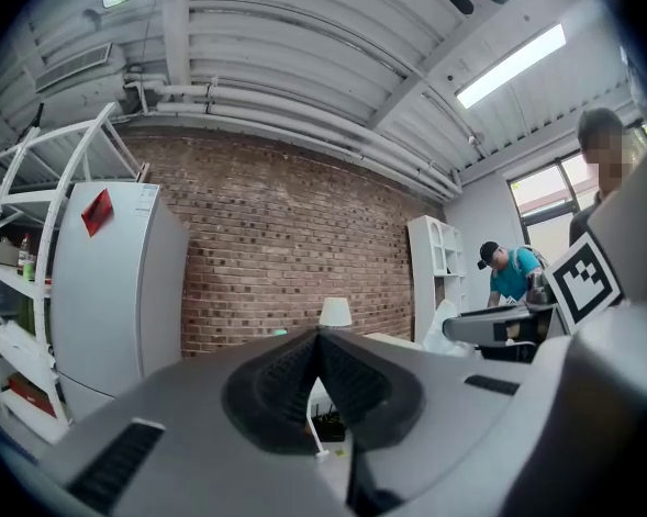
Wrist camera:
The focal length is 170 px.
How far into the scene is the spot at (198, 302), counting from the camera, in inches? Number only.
34.8
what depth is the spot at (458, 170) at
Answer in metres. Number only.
2.243
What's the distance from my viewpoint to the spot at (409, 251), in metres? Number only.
1.872
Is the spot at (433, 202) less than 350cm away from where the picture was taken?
yes
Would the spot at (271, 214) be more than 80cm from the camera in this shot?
yes
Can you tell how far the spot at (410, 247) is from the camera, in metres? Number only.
1.897
